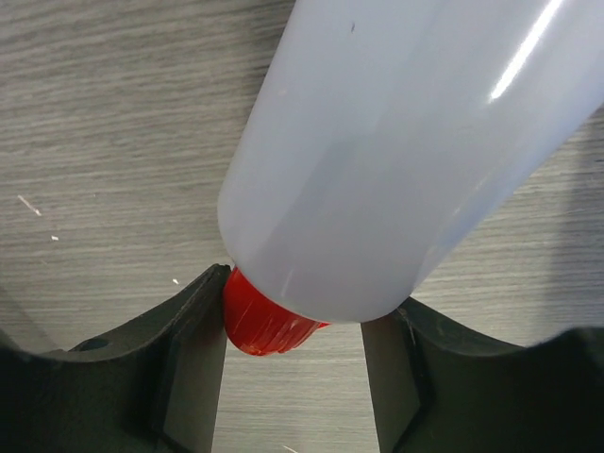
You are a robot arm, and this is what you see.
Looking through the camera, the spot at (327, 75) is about 0.075 m away.
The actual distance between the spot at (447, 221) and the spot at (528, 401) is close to 0.047 m.
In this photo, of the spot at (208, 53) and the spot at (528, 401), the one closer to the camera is the spot at (528, 401).
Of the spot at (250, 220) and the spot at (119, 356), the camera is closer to the spot at (119, 356).
